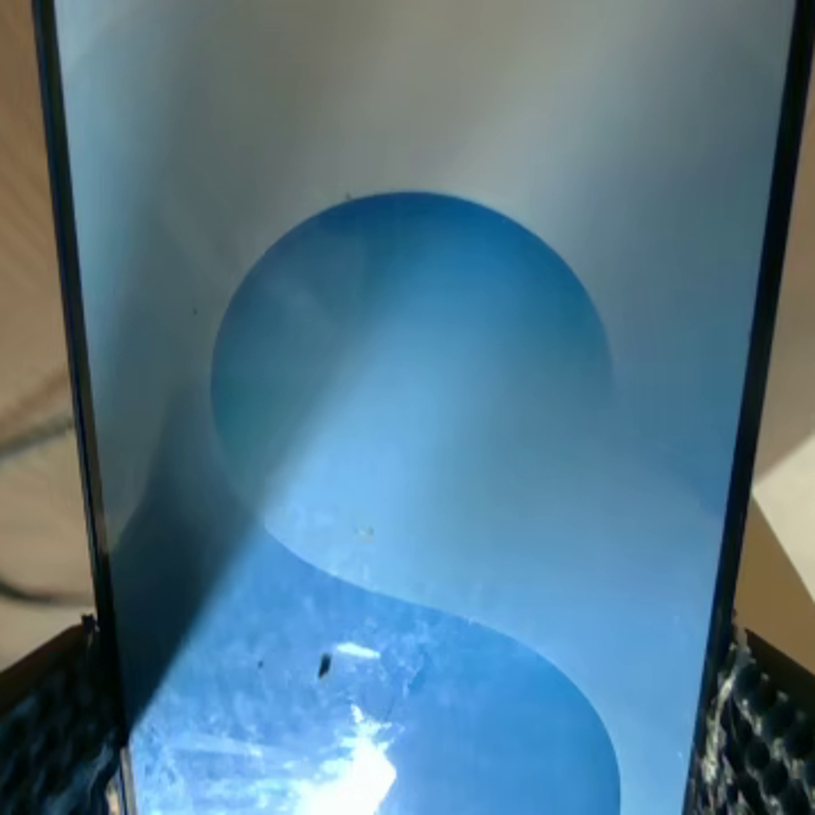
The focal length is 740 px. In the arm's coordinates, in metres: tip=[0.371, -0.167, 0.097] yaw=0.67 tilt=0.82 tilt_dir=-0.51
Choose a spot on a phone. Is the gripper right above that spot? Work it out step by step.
Phone: at (422, 207)
Where the gripper would land: (407, 668)
Gap right in the picture ~ 0.017 m
Gap up in the picture ~ 0.042 m
Picture right, in the arm's axes = (cos(yaw), sin(yaw)) = (cos(0.67), sin(0.67)) = (0.784, 0.621)
Picture up, in the arm's axes = (-sin(yaw), cos(yaw)) = (-0.621, 0.784)
Move = gap right * picture right + gap up * picture up = 0.017 * (0.784, 0.621) + 0.042 * (-0.621, 0.784) = (-0.013, 0.043) m
Target = tip + move = (0.371, -0.167) + (-0.013, 0.043) = (0.358, -0.124) m
Length of the move = sqrt((-0.013)**2 + 0.043**2) = 0.045 m
Lined up (within 0.02 m)? 0.045 >= 0.02, so no
